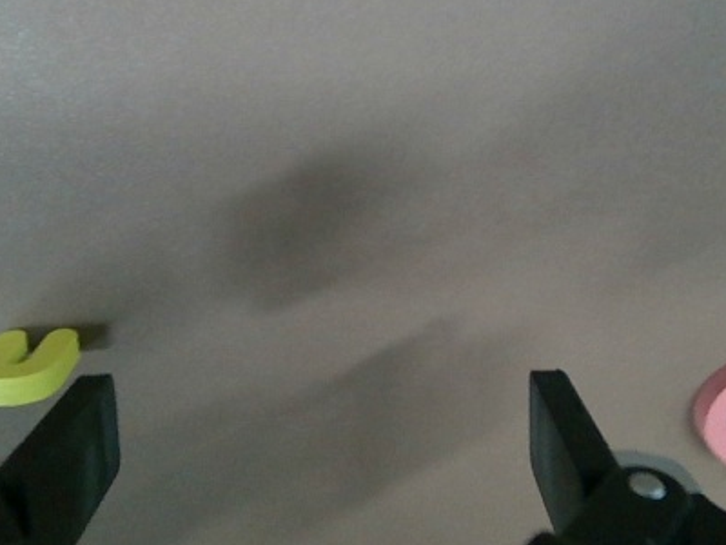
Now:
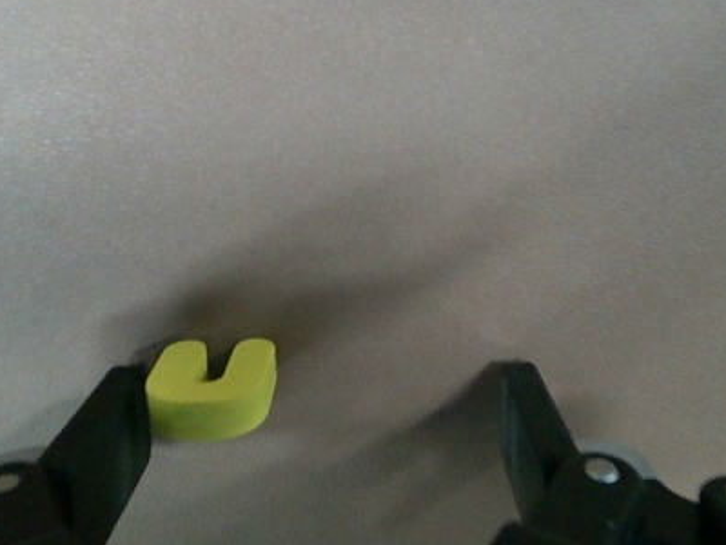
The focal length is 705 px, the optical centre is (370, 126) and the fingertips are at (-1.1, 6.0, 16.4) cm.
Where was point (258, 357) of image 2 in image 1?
[60, 344]
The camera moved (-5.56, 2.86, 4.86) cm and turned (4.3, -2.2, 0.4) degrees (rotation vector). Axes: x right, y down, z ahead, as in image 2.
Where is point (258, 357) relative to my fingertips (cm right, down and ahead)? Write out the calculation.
In image 1: (60, 344)
Lens distortion: small
With the camera's turn undone = (60, 344) rotated by (-4.3, 2.2, -0.4) degrees = (86, 402)
Shift in x = 86 - 258 = -172 px
Pixels from centre = 86 - 370 = -284 px
Depth = (focal length * move right - pixels from centre * move ahead) / shift = (705 * (-5.56) - (-284) * 4.86) / (-172) = (-3919.8 - (-1380.24)) / (-172) = -2539.56 / (-172) = 14.8 cm
Right of the camera = (x - centre x) * depth / focal length = (258 - 370) * 14.8 / 705 = -2.4 cm
Down from the camera = (y - centre y) * depth / focal length = (357 - 126) * 14.8 / 705 = 4.8 cm
Offset = (right, down, depth) - fingertips = (-2.4, 4.8, 14.8) - (-1.1, 6.0, 16.4) = (-1.3, -1.2, -1.6) cm
If I closed now, would that point be between the fingertips? maybe
